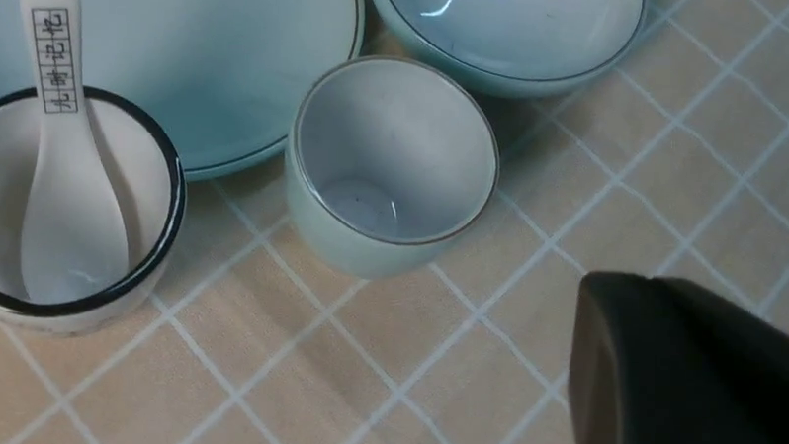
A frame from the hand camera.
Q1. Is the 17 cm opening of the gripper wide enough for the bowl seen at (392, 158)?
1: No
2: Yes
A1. 2

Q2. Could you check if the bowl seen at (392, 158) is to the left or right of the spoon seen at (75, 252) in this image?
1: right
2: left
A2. 1

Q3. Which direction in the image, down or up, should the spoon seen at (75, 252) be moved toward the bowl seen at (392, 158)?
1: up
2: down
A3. 1

